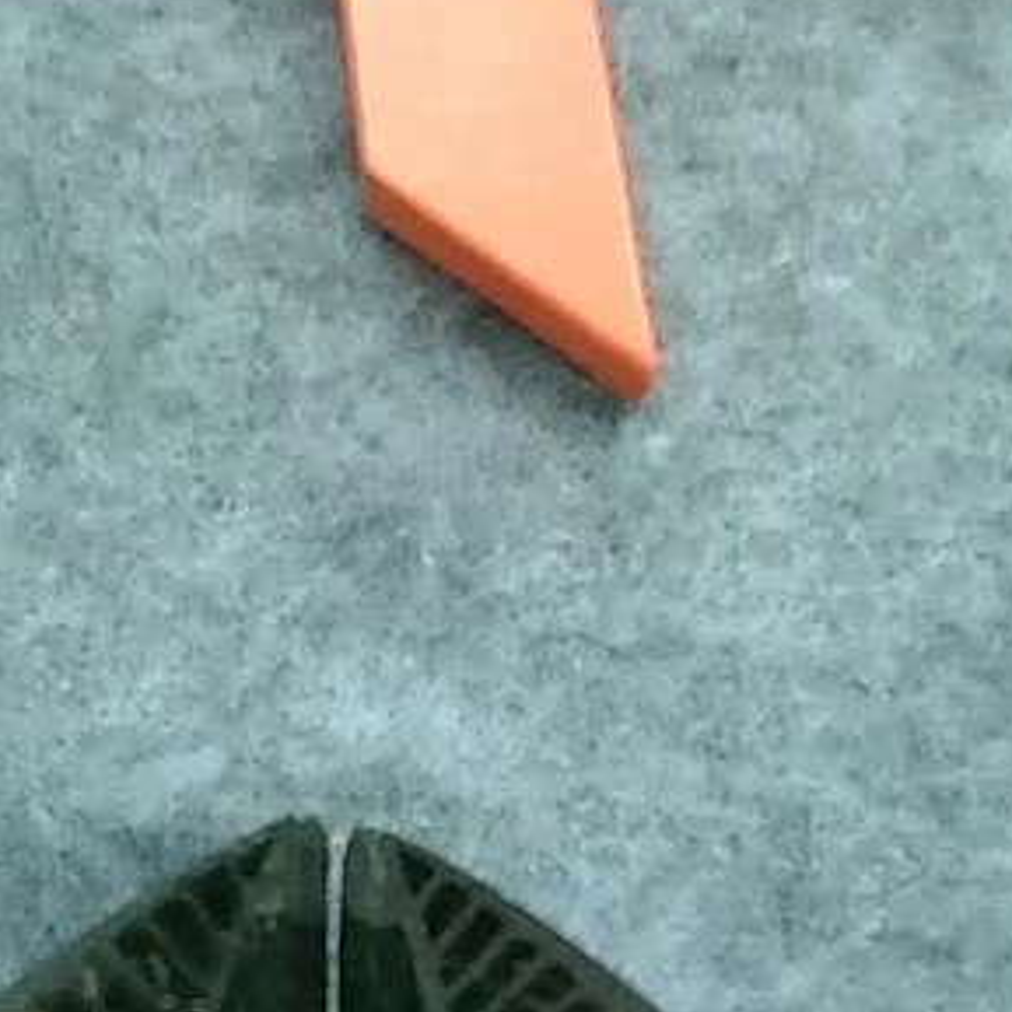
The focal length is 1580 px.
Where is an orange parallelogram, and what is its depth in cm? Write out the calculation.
Pixel: (477, 61)
Opposite edges: (348, 100), (607, 54)
Apparent size = √((607 − 348)² + (100 − 54)²) = 263 px
True size ≈ 2.6 cm
Distance from the camera = focal length × true size ÷ apparent size = 1580 × 2.6 ÷ 263 = 15.6 cm
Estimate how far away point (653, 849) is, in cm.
14.3
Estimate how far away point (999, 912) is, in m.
0.14
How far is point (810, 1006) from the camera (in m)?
0.14
